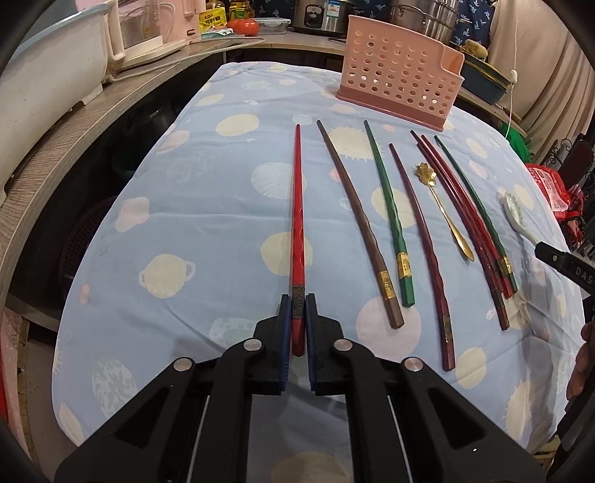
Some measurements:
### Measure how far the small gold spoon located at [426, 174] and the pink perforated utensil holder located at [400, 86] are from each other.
16.5 cm

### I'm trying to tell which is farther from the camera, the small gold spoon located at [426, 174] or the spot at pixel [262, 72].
the spot at pixel [262, 72]

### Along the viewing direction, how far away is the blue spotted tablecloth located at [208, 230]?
16.2 cm

